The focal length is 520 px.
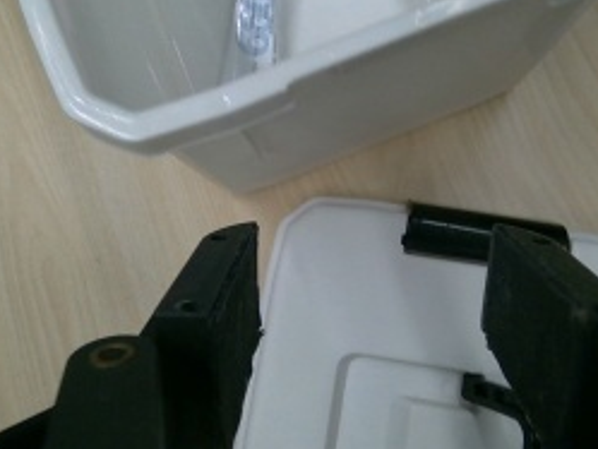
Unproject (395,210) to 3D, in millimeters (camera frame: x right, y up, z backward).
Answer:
(42, 6, -223)

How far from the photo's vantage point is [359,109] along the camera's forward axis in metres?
0.180

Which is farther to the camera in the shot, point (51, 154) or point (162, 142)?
point (51, 154)

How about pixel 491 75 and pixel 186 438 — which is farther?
pixel 491 75

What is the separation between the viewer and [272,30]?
0.819 feet

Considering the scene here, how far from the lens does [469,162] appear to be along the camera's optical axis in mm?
248

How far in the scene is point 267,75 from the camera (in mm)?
120

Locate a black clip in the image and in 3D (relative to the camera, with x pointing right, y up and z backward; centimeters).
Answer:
(450, 229), at (6.3, -0.2, -21.6)

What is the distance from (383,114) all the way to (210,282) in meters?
0.136

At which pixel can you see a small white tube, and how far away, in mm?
(260,1), 250 mm

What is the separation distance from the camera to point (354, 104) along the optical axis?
17.4 centimetres

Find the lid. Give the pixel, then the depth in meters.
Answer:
(342, 296), 0.218 meters

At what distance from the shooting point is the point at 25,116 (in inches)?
10.62

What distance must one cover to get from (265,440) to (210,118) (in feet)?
0.478

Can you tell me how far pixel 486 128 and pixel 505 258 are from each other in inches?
6.89

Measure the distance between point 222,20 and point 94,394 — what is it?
0.778 ft

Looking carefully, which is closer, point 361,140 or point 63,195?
point 361,140

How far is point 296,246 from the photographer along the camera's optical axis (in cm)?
22.2

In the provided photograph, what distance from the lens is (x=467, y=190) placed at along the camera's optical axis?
24.6 cm

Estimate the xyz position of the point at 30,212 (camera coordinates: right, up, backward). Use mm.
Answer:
(-132, 6, -262)
